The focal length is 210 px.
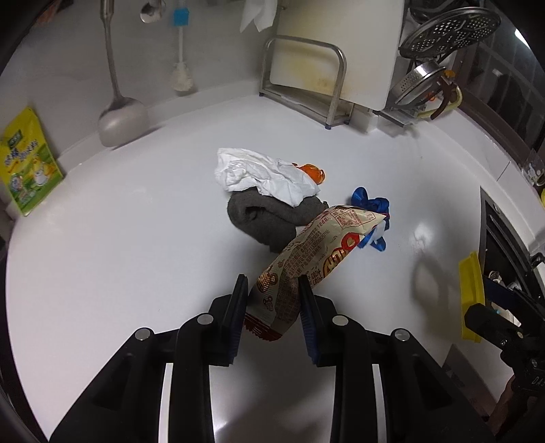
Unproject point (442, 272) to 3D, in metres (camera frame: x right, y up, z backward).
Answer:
(0.217, -0.056, -0.197)

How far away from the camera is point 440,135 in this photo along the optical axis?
452 mm

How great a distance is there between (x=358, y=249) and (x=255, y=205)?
0.378 ft

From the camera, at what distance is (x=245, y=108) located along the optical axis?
387 mm

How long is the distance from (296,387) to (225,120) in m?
0.408

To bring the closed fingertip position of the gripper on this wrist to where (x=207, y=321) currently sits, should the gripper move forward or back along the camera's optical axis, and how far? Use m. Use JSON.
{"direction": "back", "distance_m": 0.058}

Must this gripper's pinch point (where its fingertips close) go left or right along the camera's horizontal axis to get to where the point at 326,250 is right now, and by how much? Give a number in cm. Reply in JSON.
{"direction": "right", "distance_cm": 3.3}

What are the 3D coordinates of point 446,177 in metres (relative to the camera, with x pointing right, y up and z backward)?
(0.391, 0.114, -0.340)

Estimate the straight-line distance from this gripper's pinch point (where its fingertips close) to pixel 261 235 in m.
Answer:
0.068

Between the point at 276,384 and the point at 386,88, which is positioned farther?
the point at 386,88

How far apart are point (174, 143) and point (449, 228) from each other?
1.523ft

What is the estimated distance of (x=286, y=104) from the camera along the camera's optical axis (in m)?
0.409

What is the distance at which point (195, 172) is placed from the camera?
25.3 centimetres

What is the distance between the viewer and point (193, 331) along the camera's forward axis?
67 mm

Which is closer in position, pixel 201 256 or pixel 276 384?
pixel 276 384

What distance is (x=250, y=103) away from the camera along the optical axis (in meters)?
0.410

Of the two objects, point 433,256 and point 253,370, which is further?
point 433,256

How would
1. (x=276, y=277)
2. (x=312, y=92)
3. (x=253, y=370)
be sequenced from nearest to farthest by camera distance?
1. (x=276, y=277)
2. (x=253, y=370)
3. (x=312, y=92)

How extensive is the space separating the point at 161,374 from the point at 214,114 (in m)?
0.422

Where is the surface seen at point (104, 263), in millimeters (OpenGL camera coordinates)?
(-176, -37, -165)

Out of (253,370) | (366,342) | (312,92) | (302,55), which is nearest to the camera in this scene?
(366,342)

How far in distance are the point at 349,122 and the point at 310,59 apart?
164 millimetres

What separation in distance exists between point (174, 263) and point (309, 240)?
129 mm

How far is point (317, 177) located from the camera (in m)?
0.241

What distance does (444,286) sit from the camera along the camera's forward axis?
0.606ft

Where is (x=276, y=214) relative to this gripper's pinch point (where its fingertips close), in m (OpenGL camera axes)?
(0.003, 0.047, -0.059)

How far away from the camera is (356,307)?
0.169 meters
